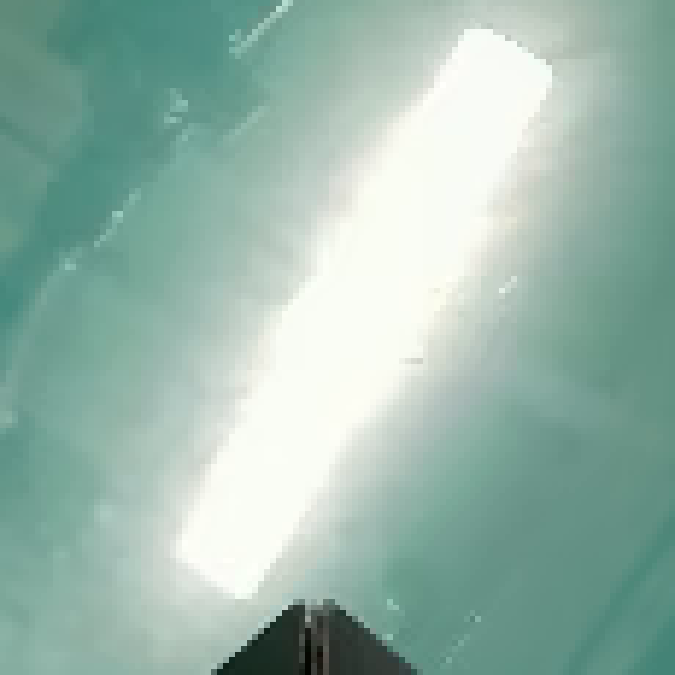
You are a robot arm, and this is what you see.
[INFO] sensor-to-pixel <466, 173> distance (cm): 49.4
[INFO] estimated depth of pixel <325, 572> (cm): 51.4
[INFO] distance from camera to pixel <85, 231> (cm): 54.2
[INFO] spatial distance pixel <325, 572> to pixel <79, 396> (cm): 12.5
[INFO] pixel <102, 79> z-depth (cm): 53.8
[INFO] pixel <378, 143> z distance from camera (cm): 50.4
